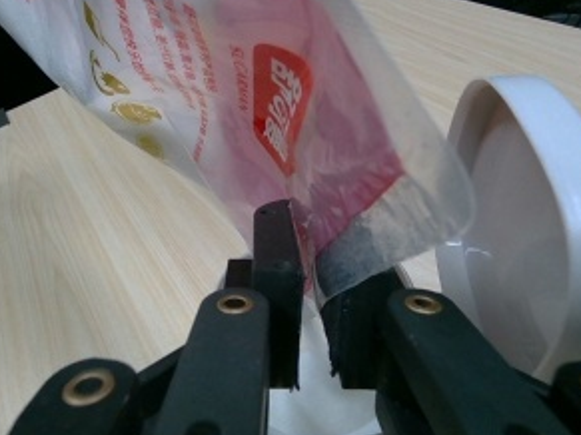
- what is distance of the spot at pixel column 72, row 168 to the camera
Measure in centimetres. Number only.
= 41.1
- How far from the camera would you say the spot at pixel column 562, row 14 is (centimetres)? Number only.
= 160.3
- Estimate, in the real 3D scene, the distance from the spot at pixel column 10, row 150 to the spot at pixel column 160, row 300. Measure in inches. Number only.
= 11.7
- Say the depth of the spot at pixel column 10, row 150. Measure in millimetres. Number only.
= 452
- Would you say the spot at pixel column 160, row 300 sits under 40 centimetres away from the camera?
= Yes.
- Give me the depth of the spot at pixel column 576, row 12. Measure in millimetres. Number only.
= 1591
